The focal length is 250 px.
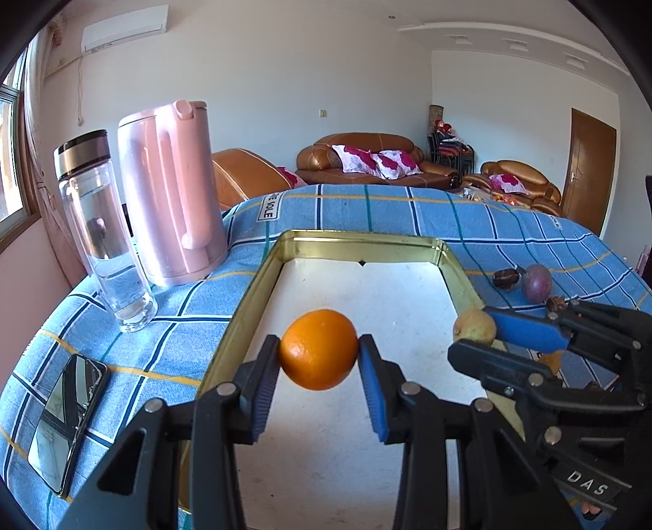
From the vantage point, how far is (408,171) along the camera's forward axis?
8.501ft

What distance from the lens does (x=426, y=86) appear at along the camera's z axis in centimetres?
306.6

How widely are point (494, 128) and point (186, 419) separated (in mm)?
4596

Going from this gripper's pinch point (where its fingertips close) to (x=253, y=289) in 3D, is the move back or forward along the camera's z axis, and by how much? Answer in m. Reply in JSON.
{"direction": "forward", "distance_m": 0.079}

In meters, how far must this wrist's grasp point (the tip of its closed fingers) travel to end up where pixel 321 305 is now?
0.115

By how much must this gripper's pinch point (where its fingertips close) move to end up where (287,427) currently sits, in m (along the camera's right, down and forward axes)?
(-0.021, 0.066, 0.015)

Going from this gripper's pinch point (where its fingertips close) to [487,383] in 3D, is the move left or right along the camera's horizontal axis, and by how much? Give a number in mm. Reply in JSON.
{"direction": "right", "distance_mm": 73}

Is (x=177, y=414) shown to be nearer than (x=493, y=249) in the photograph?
Yes

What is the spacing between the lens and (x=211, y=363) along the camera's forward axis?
137 millimetres

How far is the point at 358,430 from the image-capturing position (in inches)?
5.65

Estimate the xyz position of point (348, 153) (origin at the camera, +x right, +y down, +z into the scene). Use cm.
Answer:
(29.3, -124.2, 224.9)

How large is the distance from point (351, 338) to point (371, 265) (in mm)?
199

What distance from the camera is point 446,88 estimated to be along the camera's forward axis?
2970 millimetres

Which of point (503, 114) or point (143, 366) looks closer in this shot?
point (143, 366)

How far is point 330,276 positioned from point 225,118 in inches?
92.42

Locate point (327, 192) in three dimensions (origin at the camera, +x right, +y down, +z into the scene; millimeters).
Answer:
(14, -141, 391)

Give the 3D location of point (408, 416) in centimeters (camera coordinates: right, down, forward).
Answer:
(2.8, 4.4, 6.8)

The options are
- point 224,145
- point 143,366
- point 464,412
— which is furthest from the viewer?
point 224,145

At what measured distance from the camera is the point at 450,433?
0.201 feet

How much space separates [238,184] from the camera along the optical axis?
1.088 m

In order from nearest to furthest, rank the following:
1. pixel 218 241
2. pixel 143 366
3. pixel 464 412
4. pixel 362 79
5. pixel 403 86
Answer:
pixel 464 412 < pixel 143 366 < pixel 218 241 < pixel 362 79 < pixel 403 86

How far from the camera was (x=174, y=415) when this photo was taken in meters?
0.065

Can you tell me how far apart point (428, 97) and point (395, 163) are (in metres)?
2.268

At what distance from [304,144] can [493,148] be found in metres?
3.063

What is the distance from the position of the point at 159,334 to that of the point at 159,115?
226mm

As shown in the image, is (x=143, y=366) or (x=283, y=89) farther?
(x=283, y=89)

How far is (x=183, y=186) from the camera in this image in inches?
7.77
